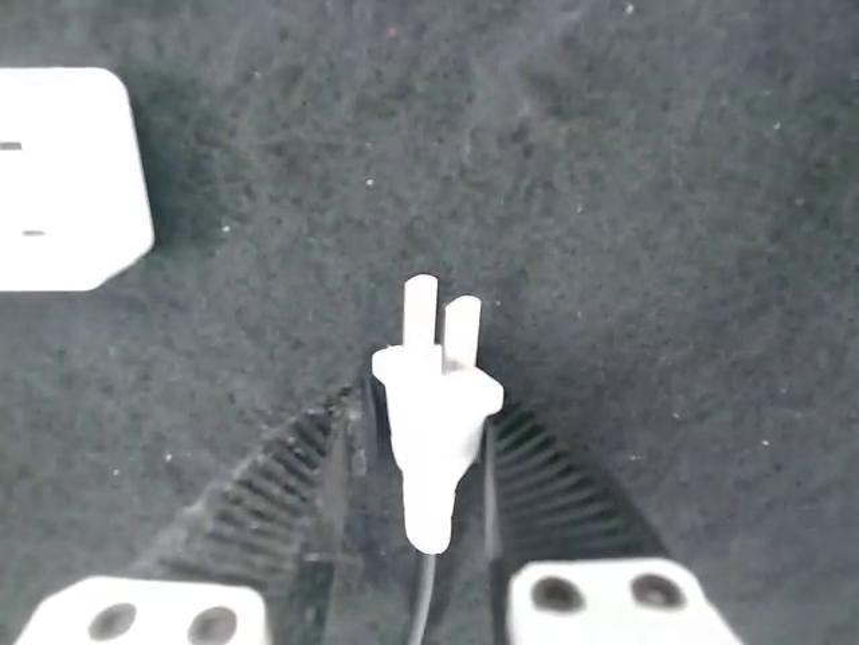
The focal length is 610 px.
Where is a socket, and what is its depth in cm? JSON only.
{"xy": [67, 176], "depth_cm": 8.2}
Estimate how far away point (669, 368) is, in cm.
11.6
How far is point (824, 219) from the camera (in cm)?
10.6
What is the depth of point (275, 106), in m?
0.097
